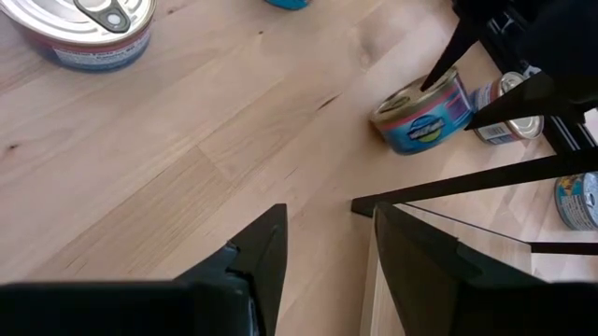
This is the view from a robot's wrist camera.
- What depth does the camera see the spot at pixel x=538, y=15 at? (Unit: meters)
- 0.168 meters.
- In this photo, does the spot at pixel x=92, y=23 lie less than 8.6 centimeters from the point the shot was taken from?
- No.
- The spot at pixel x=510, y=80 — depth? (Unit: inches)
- 14.7 inches.
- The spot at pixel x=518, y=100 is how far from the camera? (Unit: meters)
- 0.228 meters.
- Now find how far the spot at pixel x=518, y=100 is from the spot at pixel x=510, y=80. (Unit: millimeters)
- 183 millimeters.
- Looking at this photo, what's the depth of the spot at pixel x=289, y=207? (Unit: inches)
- 10.0 inches.
